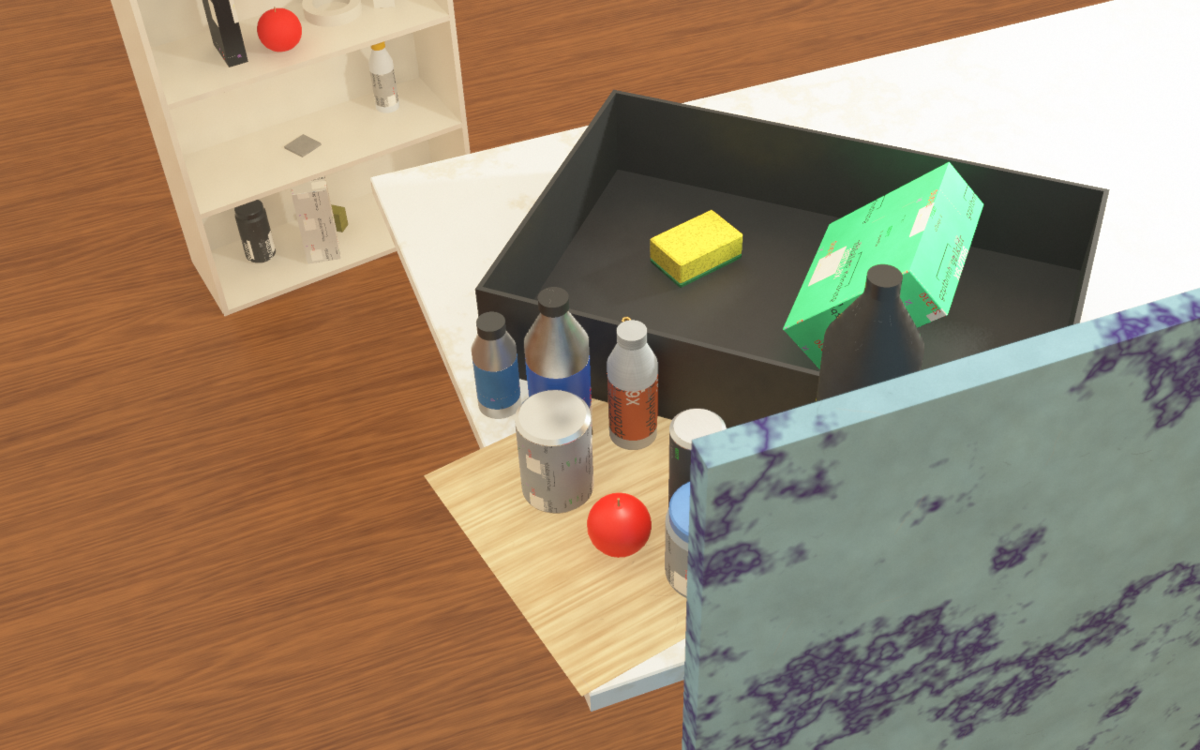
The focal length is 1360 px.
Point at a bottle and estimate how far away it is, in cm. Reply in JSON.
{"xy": [632, 388], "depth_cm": 136.6}
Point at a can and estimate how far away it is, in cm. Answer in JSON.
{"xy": [555, 451], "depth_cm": 130.2}
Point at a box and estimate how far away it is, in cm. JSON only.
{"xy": [896, 236], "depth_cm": 144.7}
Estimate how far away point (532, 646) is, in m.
2.252
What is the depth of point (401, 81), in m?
2.974
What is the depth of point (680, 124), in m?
1.688
